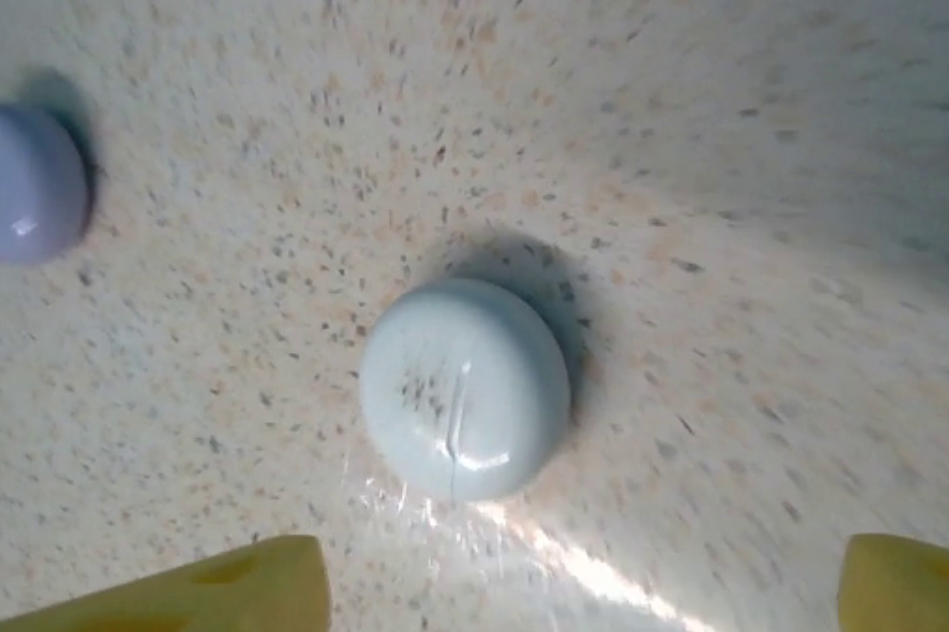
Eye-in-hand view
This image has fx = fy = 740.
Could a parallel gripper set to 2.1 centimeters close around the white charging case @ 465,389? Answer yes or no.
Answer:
No.
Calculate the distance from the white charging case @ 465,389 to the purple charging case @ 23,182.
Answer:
15.6 centimeters.
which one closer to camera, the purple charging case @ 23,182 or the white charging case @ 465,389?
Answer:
The white charging case.
